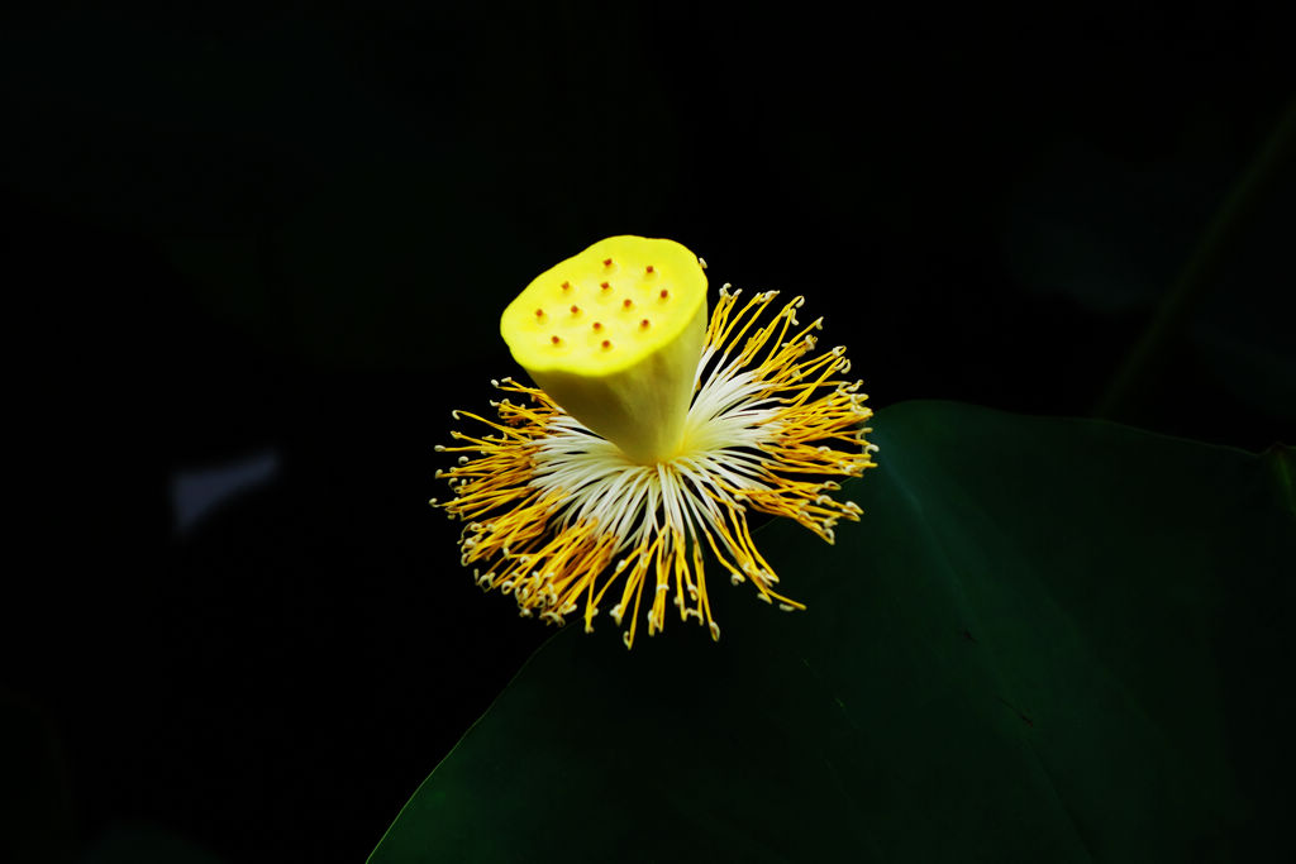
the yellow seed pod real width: 3.1 centimeters
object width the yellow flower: 7.3 centimeters
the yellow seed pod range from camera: 24.9 centimeters
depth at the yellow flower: 26.5 centimeters
